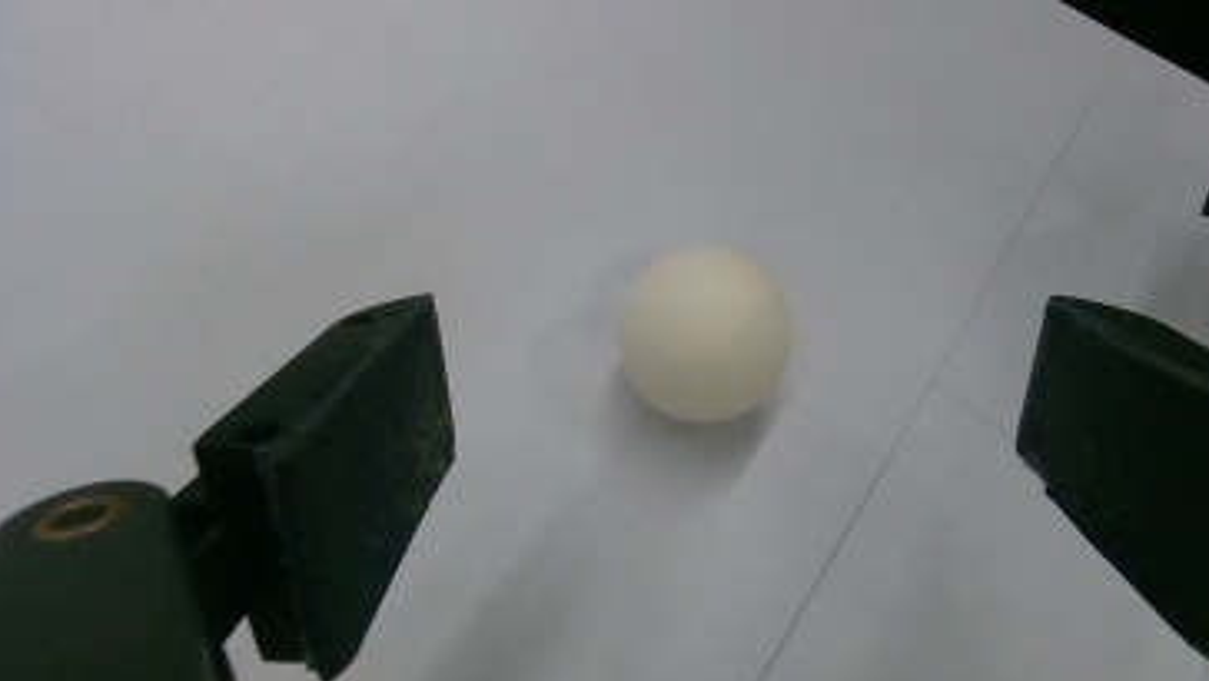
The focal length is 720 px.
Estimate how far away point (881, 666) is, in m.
0.158
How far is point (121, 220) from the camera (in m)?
0.171
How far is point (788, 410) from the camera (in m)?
0.186
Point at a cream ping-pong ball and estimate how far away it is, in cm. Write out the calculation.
Location: (709, 337)
Endpoints: (705, 250), (705, 420)
Span in the image = 420 - 250 = 170 px
Physical span ≈ 3.7 cm
Depth = focal length × physical span / span in the image = 720 × 3.7 / 170 = 15.7 cm
